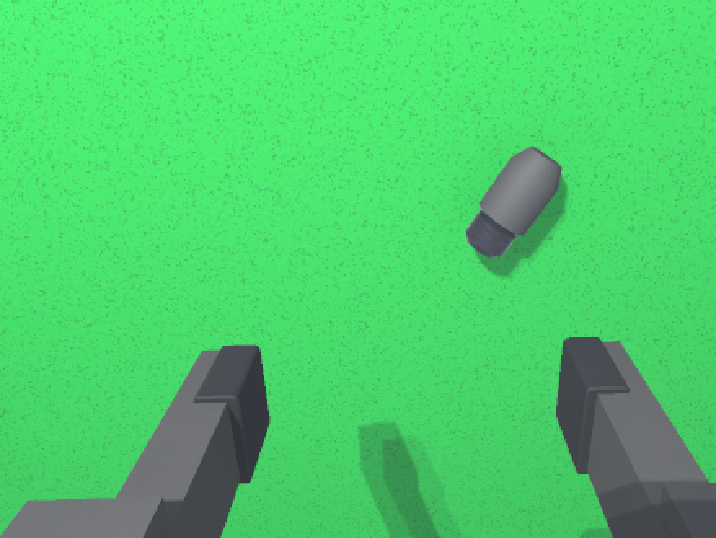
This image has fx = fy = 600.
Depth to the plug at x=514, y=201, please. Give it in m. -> The image puts the plug at x=514, y=201 at a depth of 0.206 meters.
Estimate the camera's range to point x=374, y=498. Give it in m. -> The camera is separated from point x=374, y=498 by 0.295 meters.
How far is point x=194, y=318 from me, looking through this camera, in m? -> From the lens, point x=194, y=318 is about 0.261 meters away.
